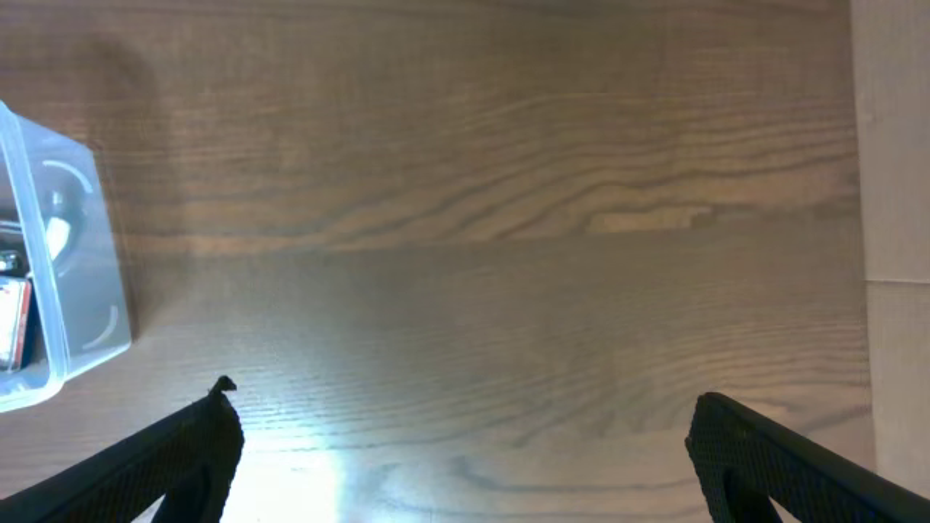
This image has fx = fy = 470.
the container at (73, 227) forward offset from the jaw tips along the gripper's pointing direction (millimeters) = 250
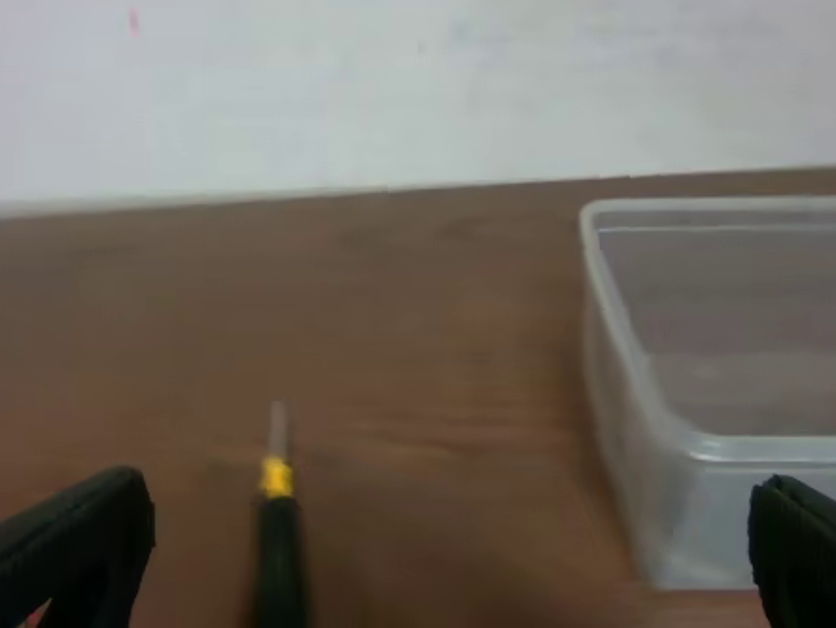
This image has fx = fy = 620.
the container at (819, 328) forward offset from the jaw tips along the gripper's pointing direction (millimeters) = 274
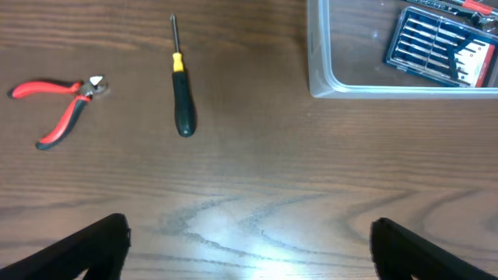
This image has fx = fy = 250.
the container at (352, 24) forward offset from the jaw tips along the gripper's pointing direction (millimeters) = 280
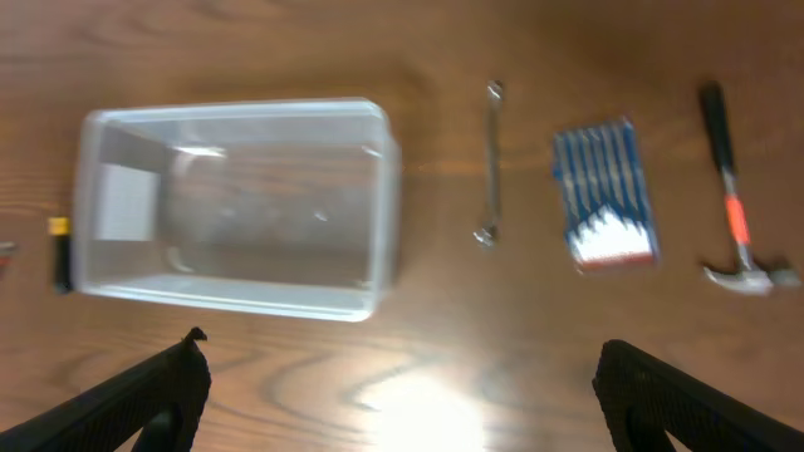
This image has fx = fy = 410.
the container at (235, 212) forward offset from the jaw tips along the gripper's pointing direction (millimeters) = 368
